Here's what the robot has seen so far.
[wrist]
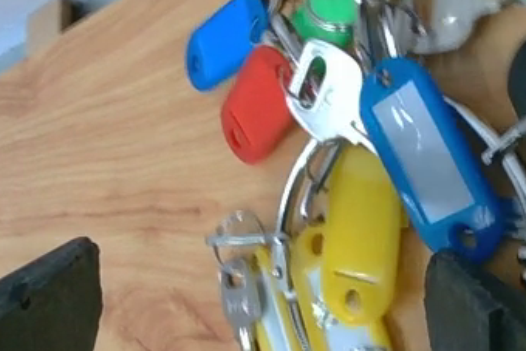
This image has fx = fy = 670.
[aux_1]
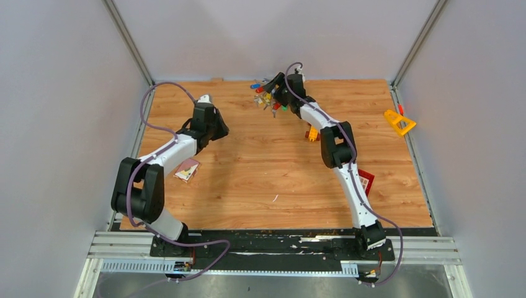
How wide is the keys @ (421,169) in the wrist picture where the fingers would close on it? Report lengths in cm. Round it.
2cm.
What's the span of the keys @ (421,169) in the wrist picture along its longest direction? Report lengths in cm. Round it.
5cm.
